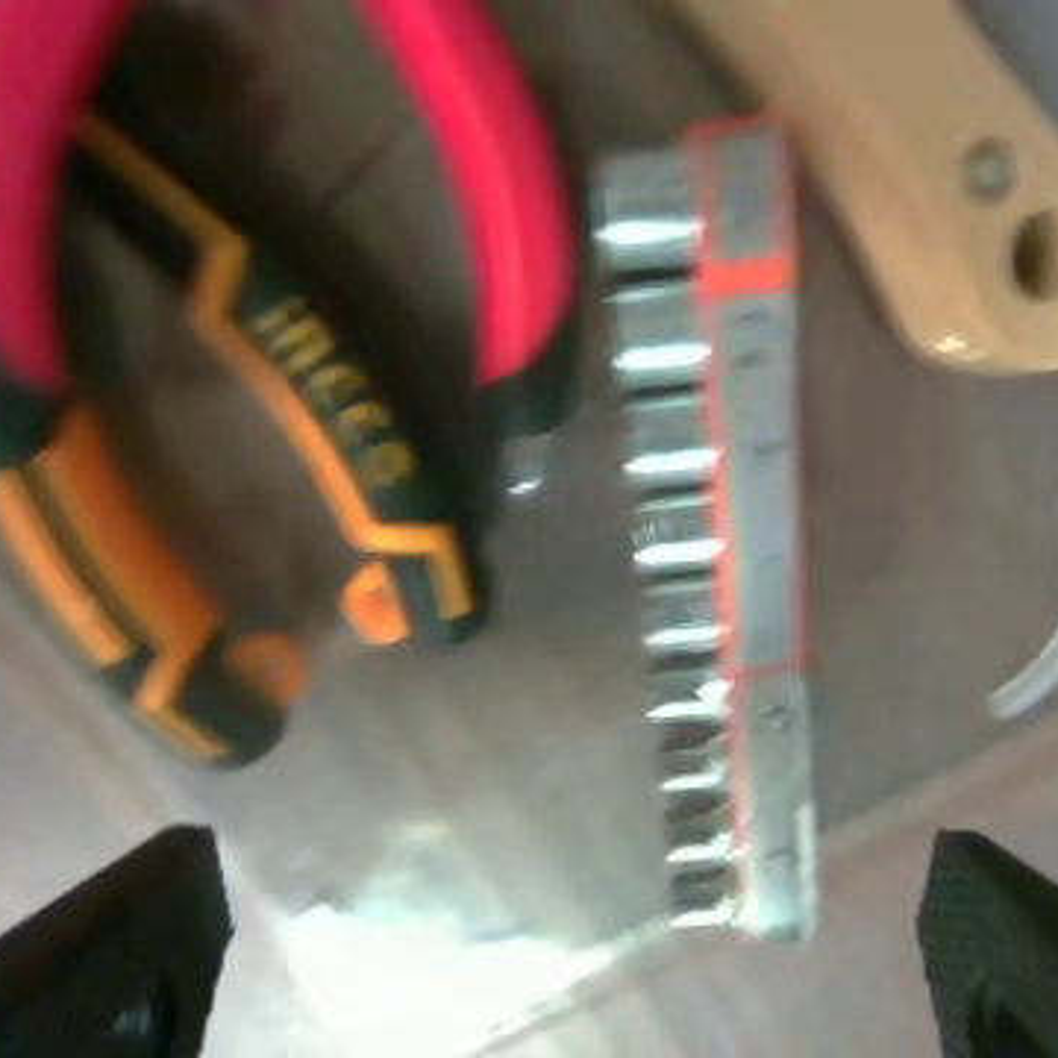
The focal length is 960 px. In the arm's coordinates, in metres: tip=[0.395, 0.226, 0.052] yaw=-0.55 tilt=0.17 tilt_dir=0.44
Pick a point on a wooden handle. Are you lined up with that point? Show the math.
Wooden handle: at (985, 216)
Spot straight below the gripper: (527, 636)
Gap right in the image: about 0.056 m
Gap up in the image: about 0.064 m
Image right, in the arm's axes = (cos(yaw), sin(yaw)) = (cos(-0.55), sin(-0.55)) = (0.853, -0.523)
Image up, in the arm's axes = (-sin(yaw), cos(yaw)) = (0.523, 0.853)
Move = gap right * image right + gap up * image up = 0.056 * (0.853, -0.523) + 0.064 * (0.523, 0.853) = (0.081, 0.025) m
Goal = tip + move = (0.395, 0.226) + (0.081, 0.025) = (0.476, 0.251) m
Distance to move = sqrt(0.081^2 + 0.025^2) = 0.085 m
Lined up (within 0.02 m)? 0.085 >= 0.02, so no
